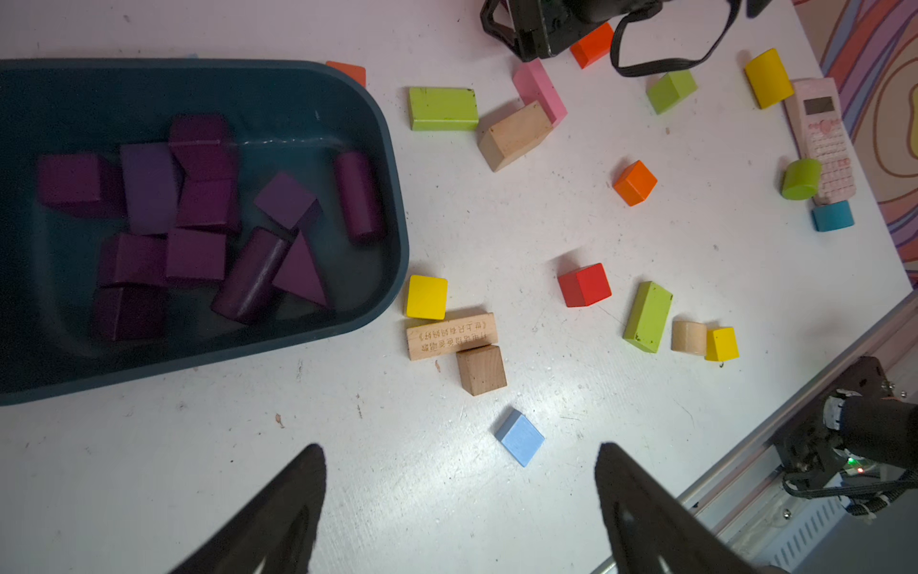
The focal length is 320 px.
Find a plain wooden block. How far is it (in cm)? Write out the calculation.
Location: (521, 130)
Edge pixels: (483, 155), (547, 116)
Apparent size = sqrt((547 - 483)^2 + (155 - 116)^2) = 75 px
Physical size ≈ 6.6 cm
Distance = focal length * physical size / apparent size = 320 * 6.6 / 75 = 28.2 cm
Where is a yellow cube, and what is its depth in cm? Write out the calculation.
Location: (425, 305)
Edge pixels: (407, 295), (446, 300)
Apparent size = sqrt((446 - 407)^2 + (300 - 295)^2) = 39 px
Physical size ≈ 2.9 cm
Distance = focal length * physical size / apparent size = 320 * 2.9 / 39 = 23.8 cm
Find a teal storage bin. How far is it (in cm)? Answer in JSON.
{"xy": [301, 114], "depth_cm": 23.6}
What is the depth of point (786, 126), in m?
0.418
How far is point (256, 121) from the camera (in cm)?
23.3
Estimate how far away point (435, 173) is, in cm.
28.8
